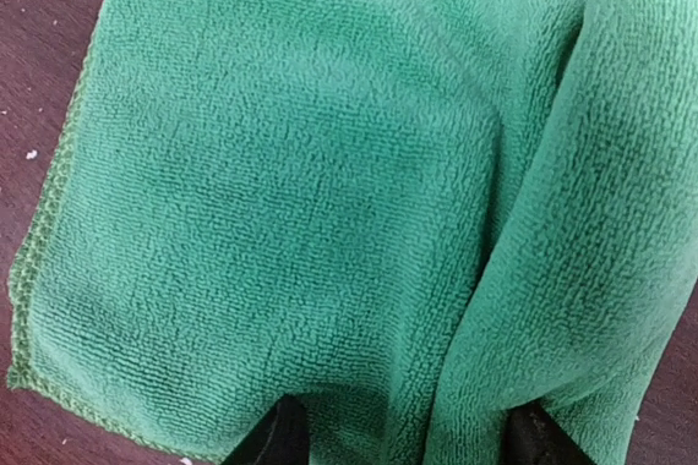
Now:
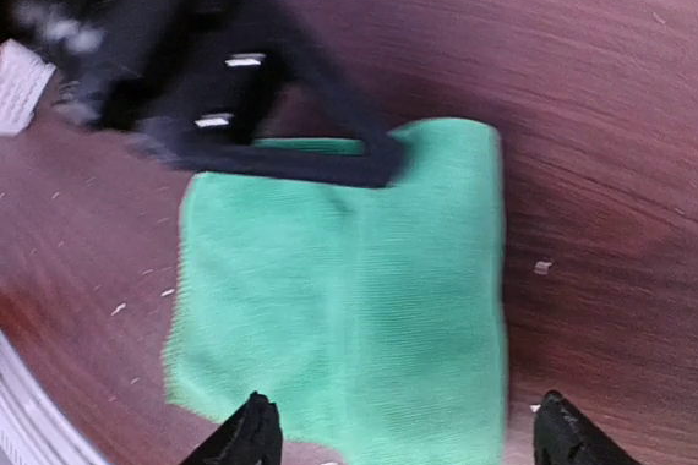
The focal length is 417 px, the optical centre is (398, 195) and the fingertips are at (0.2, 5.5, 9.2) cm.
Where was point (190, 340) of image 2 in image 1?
[64, 257]
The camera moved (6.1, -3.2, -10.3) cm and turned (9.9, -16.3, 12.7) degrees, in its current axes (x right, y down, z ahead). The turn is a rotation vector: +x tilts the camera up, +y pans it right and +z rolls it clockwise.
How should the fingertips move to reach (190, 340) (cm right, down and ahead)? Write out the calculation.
Match in image 1: (64, 257)
Lens distortion: too large to triangulate
Estimated depth ≈ 19.8 cm
Right of the camera ≈ -11.3 cm
Down from the camera ≈ 7.9 cm
From the fingertips = (right, down, depth) − fingertips = (-11.3, 7.9, 19.8) − (0.2, 5.5, 9.2) = (-11.5, 2.4, 10.6) cm
Would the fingertips close on that exact spot? no
